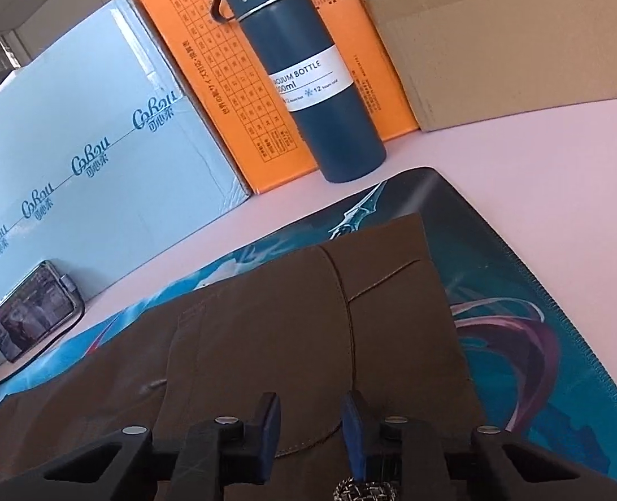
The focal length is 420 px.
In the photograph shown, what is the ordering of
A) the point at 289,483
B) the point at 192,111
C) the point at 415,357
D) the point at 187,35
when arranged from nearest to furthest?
the point at 289,483 → the point at 415,357 → the point at 187,35 → the point at 192,111

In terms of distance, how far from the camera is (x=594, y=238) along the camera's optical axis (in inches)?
7.42

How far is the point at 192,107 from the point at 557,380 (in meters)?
0.415

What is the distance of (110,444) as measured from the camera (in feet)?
0.253

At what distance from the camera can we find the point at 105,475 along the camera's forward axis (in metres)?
0.063

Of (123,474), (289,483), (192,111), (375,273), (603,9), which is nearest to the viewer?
(123,474)

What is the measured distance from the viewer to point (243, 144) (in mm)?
449

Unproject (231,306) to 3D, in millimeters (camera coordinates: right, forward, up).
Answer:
(-46, 249, -33)

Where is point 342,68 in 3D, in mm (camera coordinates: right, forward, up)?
(30, 349, 161)

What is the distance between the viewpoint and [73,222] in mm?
446

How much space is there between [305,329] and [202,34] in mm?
339

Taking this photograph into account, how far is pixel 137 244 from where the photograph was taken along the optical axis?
47.7cm

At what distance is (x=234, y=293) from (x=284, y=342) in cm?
6.9

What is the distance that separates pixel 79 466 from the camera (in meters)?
0.069

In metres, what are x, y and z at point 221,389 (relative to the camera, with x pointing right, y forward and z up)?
(-0.043, 0.194, -0.067)

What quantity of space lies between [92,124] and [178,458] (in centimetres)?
43.5

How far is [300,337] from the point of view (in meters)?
0.200

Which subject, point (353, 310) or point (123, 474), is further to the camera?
point (353, 310)

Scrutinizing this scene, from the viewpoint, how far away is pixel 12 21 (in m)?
3.020

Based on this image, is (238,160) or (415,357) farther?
(238,160)

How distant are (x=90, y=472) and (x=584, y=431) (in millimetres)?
150

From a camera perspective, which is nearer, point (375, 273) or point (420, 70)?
point (375, 273)

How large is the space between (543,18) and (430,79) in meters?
0.126
